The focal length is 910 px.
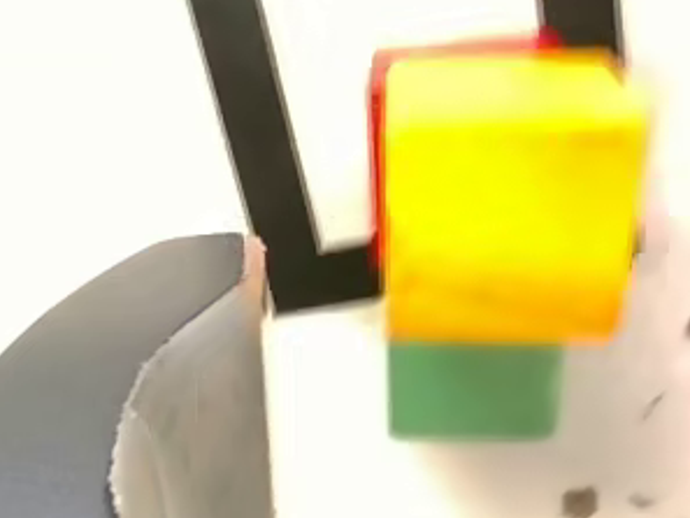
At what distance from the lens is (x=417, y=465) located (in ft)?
0.890

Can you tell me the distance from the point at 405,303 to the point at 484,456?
0.124 m

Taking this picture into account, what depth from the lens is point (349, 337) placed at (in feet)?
0.837

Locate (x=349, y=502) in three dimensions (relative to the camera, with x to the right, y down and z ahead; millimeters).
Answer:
(1, 76, 279)

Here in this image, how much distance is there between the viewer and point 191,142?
0.769 feet

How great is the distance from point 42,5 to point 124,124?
1.36 inches

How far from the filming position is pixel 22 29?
224 millimetres

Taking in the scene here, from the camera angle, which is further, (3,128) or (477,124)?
(3,128)

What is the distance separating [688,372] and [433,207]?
0.133m

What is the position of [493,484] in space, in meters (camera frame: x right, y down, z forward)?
(0.044, 0.068, 0.272)

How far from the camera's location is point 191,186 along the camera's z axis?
0.239 m

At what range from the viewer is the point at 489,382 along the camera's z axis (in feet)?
0.691

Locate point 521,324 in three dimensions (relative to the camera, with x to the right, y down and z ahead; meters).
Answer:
(0.030, 0.012, 0.160)

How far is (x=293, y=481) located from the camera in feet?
0.906

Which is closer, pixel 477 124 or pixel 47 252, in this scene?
pixel 477 124

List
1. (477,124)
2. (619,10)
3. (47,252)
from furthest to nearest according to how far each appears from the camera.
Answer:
(47,252) > (619,10) > (477,124)

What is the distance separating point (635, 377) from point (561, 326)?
0.106 meters

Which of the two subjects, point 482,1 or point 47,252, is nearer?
point 482,1

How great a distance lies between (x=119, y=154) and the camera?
0.236m

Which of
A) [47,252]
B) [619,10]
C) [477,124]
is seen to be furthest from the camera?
[47,252]

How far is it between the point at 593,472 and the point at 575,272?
13.2 cm

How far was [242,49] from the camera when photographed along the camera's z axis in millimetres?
224

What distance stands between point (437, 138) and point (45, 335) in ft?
0.251
